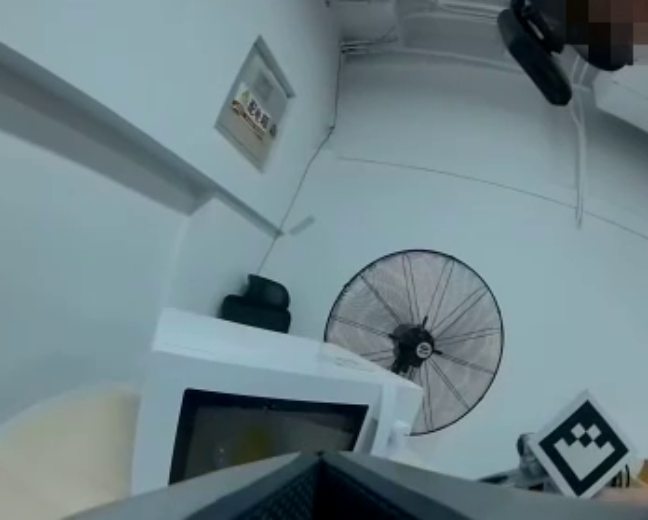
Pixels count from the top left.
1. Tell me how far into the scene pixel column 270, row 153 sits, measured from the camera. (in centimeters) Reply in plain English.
Seen from the camera, pixel column 270, row 153 lies at a depth of 157.7 cm.
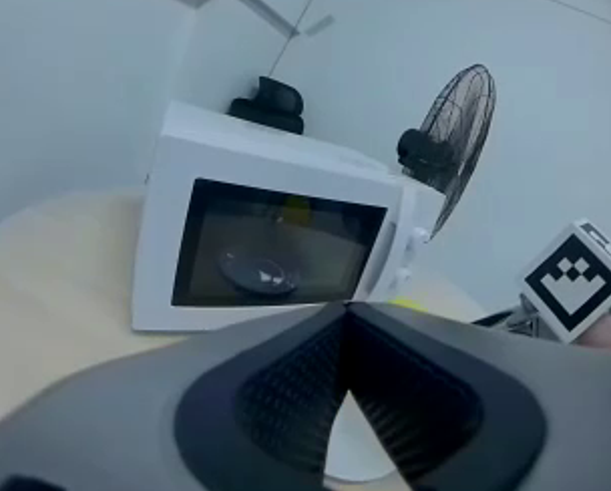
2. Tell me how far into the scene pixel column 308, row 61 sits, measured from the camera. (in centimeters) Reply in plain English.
Seen from the camera, pixel column 308, row 61 lies at a depth of 156.6 cm.
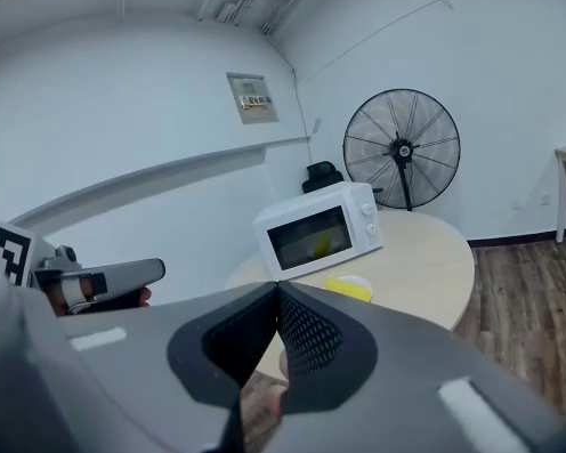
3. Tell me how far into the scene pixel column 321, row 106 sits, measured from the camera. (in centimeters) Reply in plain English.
Seen from the camera, pixel column 321, row 106 lies at a depth of 159.6 cm.
